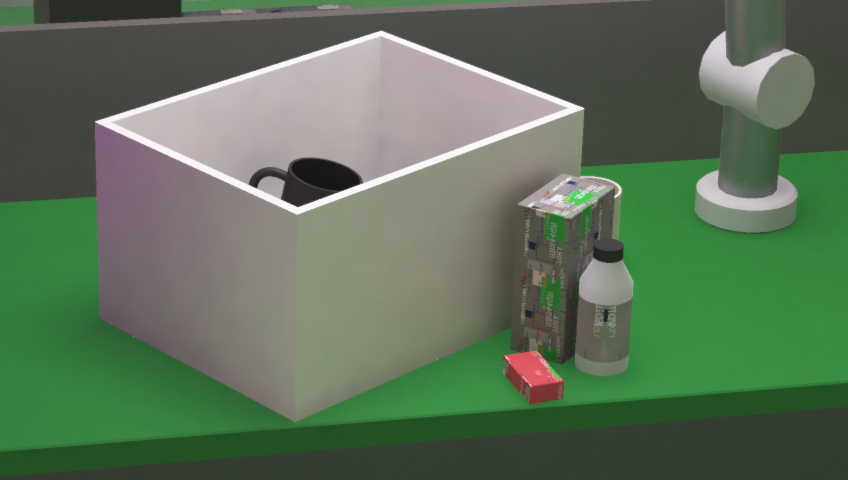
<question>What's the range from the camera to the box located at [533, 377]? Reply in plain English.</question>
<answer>Maybe 2.62 m.</answer>
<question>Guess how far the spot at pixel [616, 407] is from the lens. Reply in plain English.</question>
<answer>It's 2.62 m away.</answer>
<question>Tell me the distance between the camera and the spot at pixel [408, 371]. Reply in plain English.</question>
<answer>Roughly 2.66 m.</answer>
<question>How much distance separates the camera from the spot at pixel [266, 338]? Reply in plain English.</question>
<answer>Roughly 2.56 m.</answer>
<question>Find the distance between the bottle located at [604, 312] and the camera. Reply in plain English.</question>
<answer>Looks like 2.64 m.</answer>
